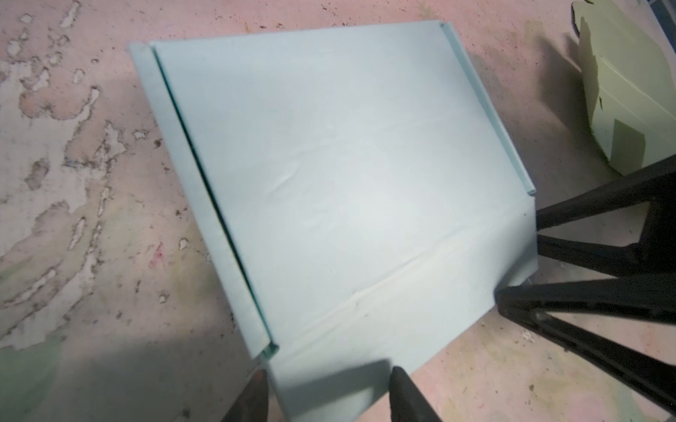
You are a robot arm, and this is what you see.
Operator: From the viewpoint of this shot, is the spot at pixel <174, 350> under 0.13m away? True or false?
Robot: True.
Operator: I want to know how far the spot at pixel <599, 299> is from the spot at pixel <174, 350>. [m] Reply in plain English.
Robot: Roughly 0.165m.
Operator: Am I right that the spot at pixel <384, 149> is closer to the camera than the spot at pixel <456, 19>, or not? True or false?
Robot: True.
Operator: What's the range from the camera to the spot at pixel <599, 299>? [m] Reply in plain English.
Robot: Roughly 0.096m from the viewpoint.
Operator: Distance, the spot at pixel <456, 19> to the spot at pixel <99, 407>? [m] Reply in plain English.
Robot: roughly 0.335m
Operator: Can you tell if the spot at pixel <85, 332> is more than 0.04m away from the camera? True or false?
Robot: True.
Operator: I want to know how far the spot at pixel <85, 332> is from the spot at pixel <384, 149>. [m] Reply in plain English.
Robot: I get 0.136m.
